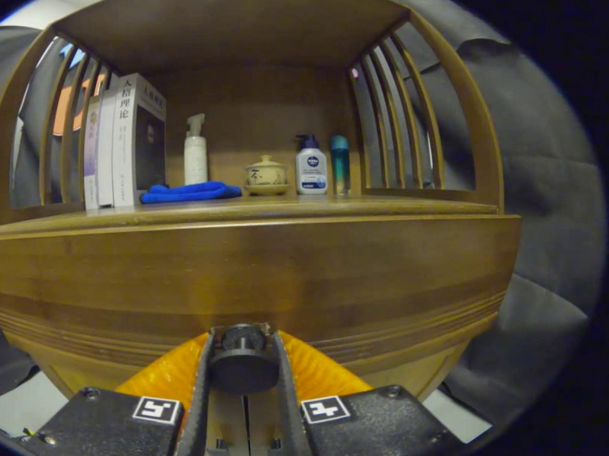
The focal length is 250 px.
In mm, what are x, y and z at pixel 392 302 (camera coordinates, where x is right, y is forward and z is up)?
(64, 155, -57)

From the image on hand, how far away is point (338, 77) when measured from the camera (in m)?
0.482

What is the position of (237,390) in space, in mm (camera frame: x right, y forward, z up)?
(-27, 90, -90)

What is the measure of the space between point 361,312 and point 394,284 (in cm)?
3.0

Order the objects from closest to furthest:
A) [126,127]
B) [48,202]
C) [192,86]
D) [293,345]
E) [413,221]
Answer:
[293,345], [413,221], [48,202], [126,127], [192,86]

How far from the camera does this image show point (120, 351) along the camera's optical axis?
0.385ft

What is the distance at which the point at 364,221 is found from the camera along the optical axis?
140mm

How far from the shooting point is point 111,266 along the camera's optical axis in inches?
4.35

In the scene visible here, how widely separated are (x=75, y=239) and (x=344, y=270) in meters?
0.170

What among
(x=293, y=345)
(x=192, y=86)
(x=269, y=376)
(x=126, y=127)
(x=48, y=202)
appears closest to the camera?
(x=269, y=376)

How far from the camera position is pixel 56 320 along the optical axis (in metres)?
0.101

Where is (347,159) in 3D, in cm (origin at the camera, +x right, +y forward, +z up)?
(9.6, 48.9, 16.2)

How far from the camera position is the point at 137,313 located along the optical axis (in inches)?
4.65

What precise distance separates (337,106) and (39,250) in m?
0.585

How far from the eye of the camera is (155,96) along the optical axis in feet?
1.112

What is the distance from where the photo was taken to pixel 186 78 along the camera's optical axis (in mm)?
400

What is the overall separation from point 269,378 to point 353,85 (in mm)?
602

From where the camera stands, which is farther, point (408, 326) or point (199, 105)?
point (199, 105)

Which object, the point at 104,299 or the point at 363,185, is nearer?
the point at 104,299

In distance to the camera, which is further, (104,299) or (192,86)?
(192,86)

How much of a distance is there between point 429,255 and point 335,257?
0.241ft

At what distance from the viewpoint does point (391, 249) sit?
0.483 ft

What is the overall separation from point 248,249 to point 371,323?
0.103 meters
